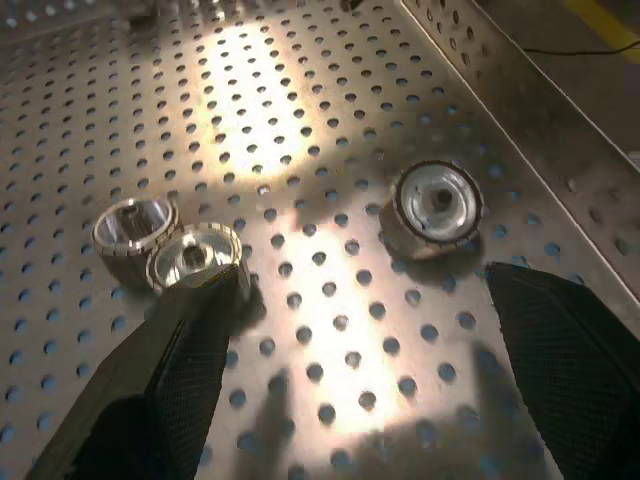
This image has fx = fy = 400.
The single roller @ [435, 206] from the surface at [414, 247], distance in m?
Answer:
0.018 m.
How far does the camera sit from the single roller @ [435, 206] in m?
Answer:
0.155 m.
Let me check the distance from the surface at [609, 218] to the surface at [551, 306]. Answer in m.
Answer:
0.101 m.
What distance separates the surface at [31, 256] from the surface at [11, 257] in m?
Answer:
0.011 m.
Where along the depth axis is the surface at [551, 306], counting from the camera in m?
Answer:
0.076 m.
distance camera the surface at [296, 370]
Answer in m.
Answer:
0.145 m.
